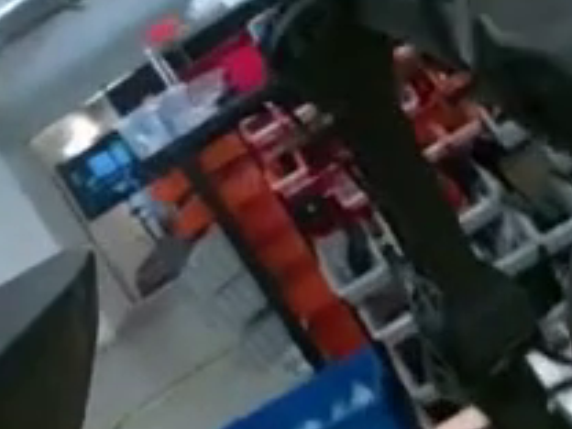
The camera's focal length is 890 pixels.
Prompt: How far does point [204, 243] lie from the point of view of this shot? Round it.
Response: 314 cm

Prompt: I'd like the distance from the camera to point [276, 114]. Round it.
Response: 285 cm

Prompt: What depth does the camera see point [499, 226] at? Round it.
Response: 245 cm

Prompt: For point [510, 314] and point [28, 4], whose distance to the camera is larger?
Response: point [28, 4]

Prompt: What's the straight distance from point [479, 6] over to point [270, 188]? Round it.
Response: 249 cm

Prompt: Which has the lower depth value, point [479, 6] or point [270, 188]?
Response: point [479, 6]

